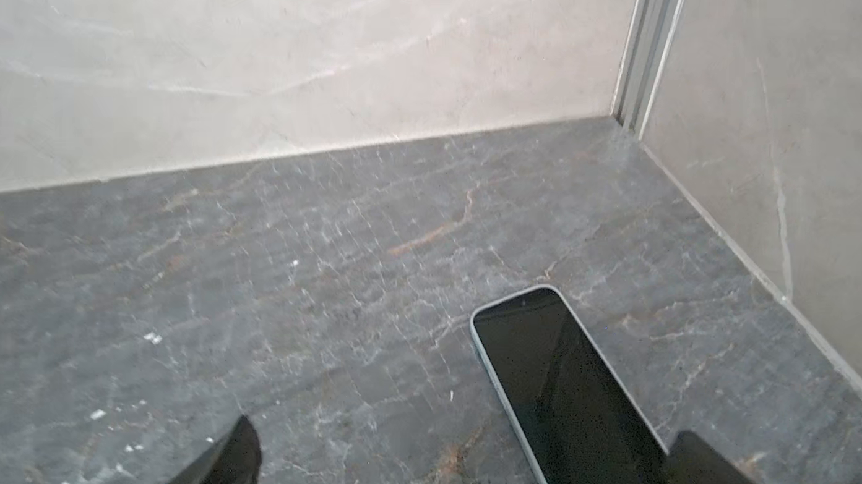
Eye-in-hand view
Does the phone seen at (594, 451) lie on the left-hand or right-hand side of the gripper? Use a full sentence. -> In the photo, the phone seen at (594, 451) is found to the right of the gripper.
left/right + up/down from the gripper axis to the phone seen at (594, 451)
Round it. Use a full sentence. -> The sideways and vertical offset from the gripper's axis to the phone seen at (594, 451) is 8cm right and 14cm down.
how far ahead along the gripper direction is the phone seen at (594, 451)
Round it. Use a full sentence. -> Only counting the approach direction, the phone seen at (594, 451) is forward of the fingertip plane by 9cm.
